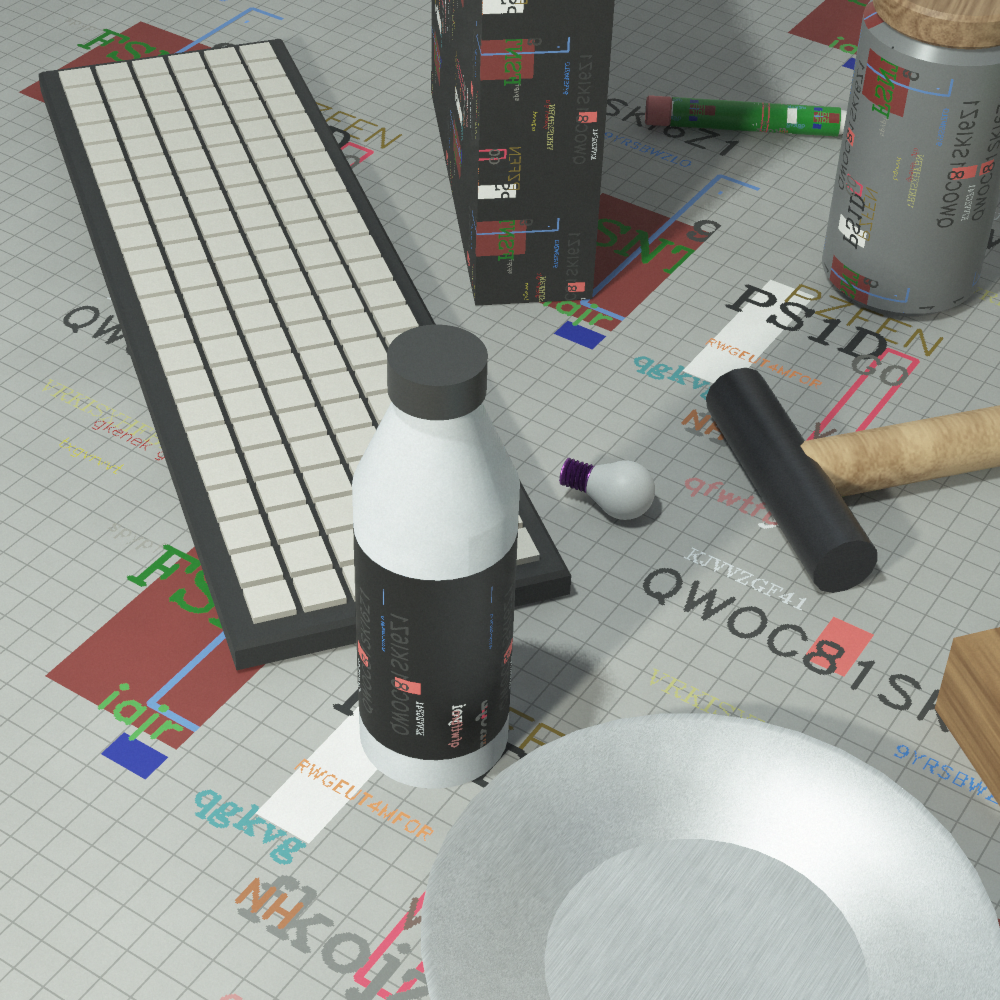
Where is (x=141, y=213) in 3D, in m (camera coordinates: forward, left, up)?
(0.888, 0.167, 0.133)

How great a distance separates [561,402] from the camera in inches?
32.28

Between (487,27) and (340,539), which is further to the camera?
(487,27)

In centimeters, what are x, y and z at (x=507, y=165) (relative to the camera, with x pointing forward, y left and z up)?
(82.2, -0.3, 14.4)

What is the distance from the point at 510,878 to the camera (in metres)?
0.617

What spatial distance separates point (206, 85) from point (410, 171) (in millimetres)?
118

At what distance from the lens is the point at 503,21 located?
77.7cm

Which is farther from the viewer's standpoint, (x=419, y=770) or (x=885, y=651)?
(x=885, y=651)

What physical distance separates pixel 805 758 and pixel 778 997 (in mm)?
87

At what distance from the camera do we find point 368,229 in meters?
0.889

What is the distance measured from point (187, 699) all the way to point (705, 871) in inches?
7.69

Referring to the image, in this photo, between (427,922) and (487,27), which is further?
(487,27)

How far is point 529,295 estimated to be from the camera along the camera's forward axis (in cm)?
87.0

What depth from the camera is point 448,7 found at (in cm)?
89.8

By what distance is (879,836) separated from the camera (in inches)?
24.78

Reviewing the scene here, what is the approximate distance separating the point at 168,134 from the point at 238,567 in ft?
1.027

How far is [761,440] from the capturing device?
0.767 m

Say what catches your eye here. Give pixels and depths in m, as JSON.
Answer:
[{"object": "bottle", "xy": [435, 567], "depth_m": 0.589}, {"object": "marker", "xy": [744, 116], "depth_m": 0.981}]
